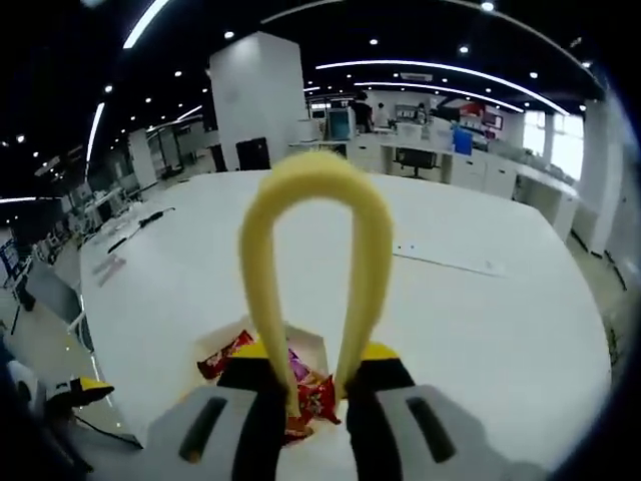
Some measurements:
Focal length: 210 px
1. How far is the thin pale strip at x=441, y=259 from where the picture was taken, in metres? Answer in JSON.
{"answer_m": 0.408}
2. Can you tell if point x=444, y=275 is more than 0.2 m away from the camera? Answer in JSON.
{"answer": true}
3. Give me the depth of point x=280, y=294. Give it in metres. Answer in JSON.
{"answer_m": 0.374}
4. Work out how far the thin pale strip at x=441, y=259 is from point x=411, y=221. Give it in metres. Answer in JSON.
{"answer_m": 0.172}
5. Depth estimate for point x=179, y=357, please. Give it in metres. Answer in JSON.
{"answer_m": 0.255}
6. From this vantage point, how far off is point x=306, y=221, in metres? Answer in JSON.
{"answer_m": 0.597}
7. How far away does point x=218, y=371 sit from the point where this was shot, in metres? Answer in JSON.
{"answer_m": 0.228}
